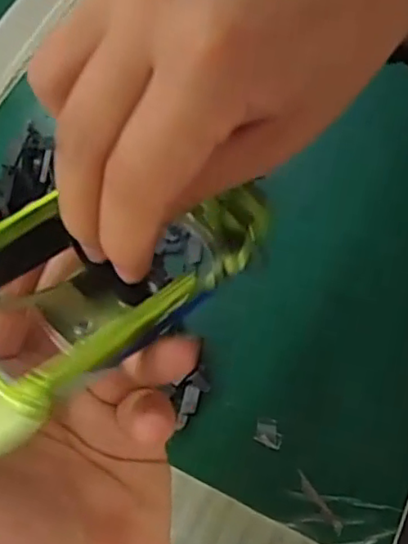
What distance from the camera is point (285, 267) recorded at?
30.9cm

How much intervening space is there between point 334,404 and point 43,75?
0.195 meters

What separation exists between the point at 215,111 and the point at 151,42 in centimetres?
2.3

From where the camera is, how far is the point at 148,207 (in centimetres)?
15.9

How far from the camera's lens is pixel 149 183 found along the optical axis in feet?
0.508

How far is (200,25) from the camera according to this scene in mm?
141

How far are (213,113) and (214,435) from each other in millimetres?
169

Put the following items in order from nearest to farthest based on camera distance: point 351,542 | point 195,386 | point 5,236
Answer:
1. point 5,236
2. point 351,542
3. point 195,386

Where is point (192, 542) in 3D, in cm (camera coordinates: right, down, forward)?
(-0.5, 11.7, 25.8)

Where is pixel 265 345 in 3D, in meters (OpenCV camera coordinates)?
(0.030, 0.037, 0.295)

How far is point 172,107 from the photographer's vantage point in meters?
0.144

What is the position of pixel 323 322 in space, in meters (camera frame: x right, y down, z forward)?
(0.060, 0.026, 0.303)

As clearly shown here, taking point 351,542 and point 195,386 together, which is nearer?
point 351,542

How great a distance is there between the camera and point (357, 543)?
250 mm

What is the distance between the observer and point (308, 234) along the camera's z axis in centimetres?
31.2

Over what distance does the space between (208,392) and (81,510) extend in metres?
0.110

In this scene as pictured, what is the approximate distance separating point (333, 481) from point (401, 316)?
9.3 centimetres

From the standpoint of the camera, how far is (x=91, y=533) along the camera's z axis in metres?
0.180

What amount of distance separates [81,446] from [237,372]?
3.97 inches

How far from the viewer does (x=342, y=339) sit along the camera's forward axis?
30.0 cm

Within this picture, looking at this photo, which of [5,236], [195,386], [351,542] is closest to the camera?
[5,236]

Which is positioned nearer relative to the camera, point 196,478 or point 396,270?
point 196,478

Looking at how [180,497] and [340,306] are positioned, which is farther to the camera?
[340,306]
